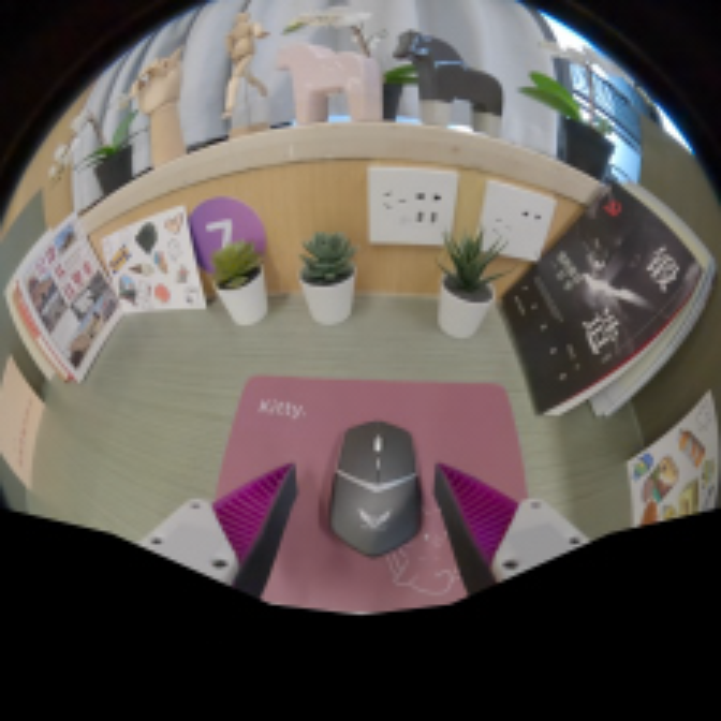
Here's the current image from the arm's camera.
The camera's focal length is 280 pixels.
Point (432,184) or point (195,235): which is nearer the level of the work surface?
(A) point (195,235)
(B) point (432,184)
A
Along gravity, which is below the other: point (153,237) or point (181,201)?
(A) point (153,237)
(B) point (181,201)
A
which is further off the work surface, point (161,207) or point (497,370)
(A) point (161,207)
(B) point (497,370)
A
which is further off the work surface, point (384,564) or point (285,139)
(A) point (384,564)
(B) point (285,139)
B
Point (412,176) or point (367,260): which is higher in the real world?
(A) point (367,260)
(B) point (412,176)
B
